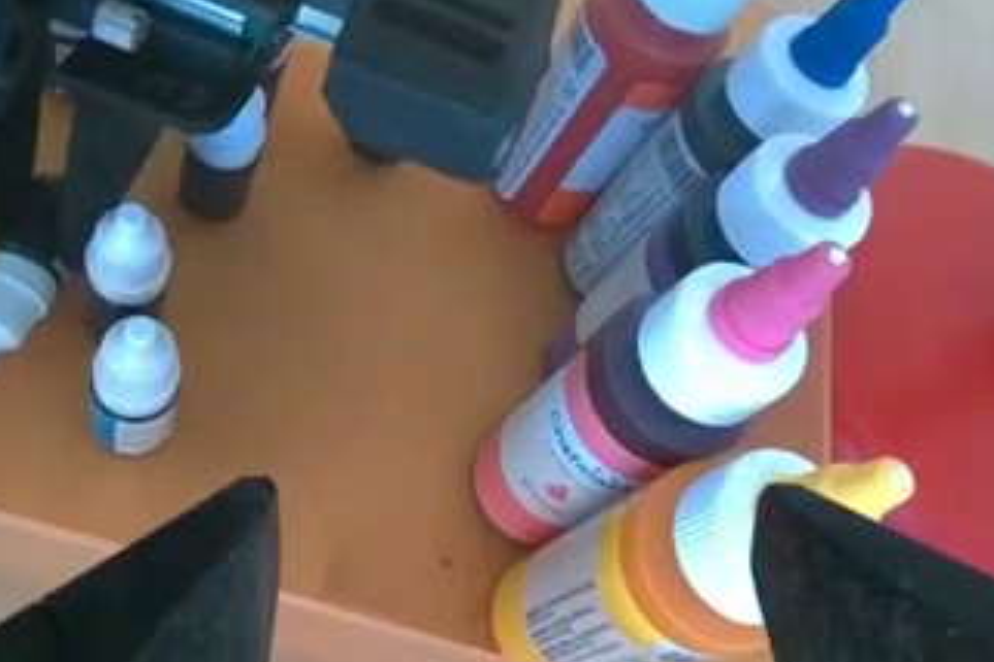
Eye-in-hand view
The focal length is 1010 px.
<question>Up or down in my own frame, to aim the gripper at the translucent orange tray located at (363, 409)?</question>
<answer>down</answer>
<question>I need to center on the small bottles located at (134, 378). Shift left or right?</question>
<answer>left</answer>
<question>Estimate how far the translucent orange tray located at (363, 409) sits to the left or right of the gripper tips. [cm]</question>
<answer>left 2.6 cm</answer>
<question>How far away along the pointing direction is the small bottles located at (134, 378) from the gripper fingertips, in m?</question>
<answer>0.091 m</answer>
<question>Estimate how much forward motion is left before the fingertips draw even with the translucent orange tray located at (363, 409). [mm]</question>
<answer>140 mm</answer>
